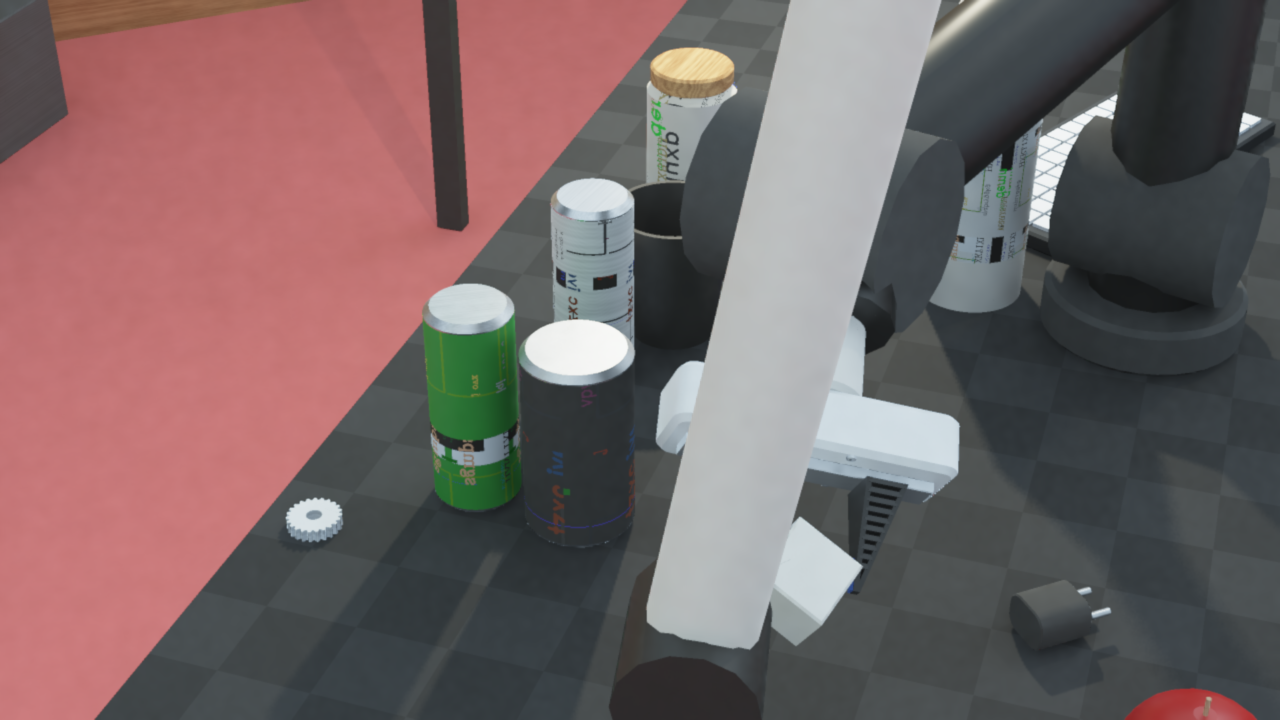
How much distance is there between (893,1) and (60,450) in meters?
2.45

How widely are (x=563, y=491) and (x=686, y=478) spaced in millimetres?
411

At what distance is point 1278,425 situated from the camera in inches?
47.48

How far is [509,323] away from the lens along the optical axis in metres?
1.07

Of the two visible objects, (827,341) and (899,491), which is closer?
(827,341)

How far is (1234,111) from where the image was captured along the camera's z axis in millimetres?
1192

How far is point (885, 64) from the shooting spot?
564 mm

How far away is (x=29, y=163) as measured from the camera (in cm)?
358.4

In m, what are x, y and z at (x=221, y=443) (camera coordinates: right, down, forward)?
(-0.631, 0.126, 2.810)

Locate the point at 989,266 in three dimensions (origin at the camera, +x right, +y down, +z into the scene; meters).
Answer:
(0.244, -0.065, 1.303)

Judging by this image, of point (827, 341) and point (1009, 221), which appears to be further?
point (1009, 221)

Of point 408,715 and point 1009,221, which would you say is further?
point 1009,221

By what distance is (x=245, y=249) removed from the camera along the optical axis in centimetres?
330.5

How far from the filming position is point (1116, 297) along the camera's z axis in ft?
4.14

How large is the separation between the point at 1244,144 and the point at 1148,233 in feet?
1.18

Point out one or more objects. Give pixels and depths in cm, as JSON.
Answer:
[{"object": "can", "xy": [578, 432], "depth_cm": 105.0}]

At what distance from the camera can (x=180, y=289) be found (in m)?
3.19

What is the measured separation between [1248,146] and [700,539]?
1009 mm
